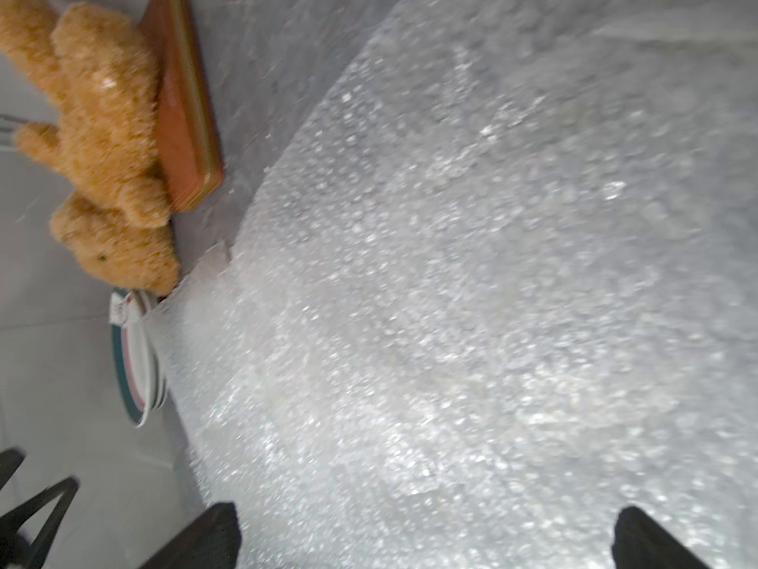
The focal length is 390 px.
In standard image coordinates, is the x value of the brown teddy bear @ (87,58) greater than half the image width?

No.

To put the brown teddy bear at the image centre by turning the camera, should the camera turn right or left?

Left.

